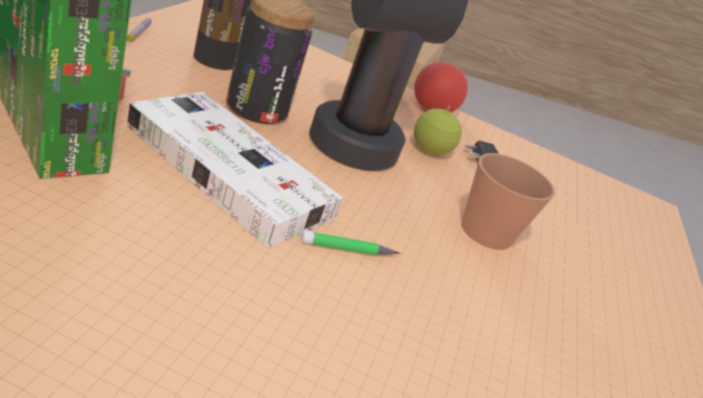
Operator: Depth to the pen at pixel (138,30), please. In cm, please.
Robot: Around 82.0 cm.
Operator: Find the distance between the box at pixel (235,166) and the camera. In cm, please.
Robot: I'd say 58.4 cm.
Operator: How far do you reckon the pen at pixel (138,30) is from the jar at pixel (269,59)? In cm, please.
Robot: Roughly 24.7 cm.
